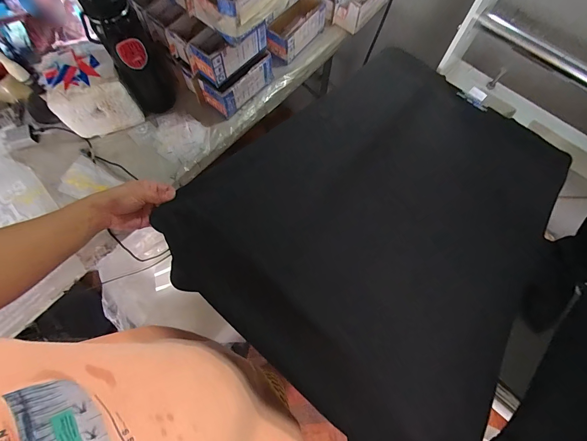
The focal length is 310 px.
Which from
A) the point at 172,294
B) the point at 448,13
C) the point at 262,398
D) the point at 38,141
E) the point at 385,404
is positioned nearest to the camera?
the point at 385,404

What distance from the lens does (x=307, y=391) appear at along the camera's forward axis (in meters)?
0.440

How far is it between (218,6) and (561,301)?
76.4 cm

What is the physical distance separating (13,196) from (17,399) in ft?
2.142

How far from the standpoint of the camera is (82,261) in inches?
23.75

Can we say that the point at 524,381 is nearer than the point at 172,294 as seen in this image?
Yes

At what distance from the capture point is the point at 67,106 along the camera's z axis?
60.2 cm

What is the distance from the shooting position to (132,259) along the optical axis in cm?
94.2

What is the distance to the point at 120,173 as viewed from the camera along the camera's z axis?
66.3cm

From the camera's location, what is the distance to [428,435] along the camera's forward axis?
401 millimetres

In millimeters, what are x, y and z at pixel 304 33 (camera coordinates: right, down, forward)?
(26, -456, 749)

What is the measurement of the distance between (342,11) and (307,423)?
1.377 m

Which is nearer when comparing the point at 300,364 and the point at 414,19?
the point at 300,364

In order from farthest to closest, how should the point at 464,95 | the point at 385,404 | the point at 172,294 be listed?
the point at 172,294 > the point at 464,95 > the point at 385,404

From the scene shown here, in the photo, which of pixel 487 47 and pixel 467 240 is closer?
pixel 467 240

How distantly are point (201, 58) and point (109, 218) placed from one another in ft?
1.173

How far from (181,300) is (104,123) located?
2.061 ft

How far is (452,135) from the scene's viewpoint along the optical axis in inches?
21.56

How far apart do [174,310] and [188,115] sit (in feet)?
2.195

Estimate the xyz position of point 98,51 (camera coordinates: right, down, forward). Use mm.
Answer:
(-402, -348, 632)

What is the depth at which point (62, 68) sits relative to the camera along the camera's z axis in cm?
60.7

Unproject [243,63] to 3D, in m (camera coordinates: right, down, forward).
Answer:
(-0.108, -0.340, 0.663)

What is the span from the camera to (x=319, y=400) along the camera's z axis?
0.437 m
